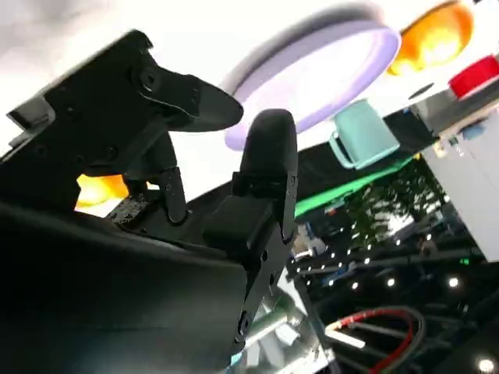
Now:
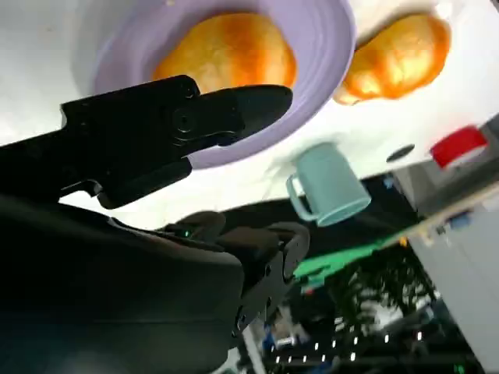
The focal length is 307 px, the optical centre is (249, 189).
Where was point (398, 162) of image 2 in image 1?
[418, 97]
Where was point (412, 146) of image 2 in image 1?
[432, 83]
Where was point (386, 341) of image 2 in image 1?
[397, 244]
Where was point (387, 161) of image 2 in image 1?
[409, 99]
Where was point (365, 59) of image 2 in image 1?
[403, 50]
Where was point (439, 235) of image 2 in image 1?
[451, 146]
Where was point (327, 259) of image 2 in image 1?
[350, 185]
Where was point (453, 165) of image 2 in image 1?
[469, 94]
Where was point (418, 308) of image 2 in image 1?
[428, 212]
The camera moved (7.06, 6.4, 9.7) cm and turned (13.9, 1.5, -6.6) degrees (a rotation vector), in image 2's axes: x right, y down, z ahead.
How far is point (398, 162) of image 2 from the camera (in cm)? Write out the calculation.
Match in image 1: (418, 97)
Lens distortion: small
Corrected for the turn = (418, 97) rotated by (-13.9, -1.5, 6.6) degrees = (407, 193)
Parallax in y = 193 - 162 = 31 px
Pixels from centre = 193 - 189 = 4 px
Depth = (focal length * move down - pixels from centre * move ahead) / parallax = (307 * 6.4 - 4 * 9.7) / 31 = (1964.8 - 38.8) / 31 = 1926 / 31 = 62.1 cm
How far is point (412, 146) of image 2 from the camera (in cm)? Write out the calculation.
Match in image 1: (432, 83)
Lens distortion: small
Corrected for the turn = (432, 83) rotated by (-13.9, -1.5, 6.6) degrees = (420, 182)
Parallax in y = 182 - 146 = 36 px
Pixels from centre = 182 - 189 = -7 px
Depth = (focal length * move down - pixels from centre * move ahead) / parallax = (307 * 6.4 - (-7) * 9.7) / 36 = (1964.8 - (-67.9)) / 36 = 2032.7 / 36 = 56.5 cm
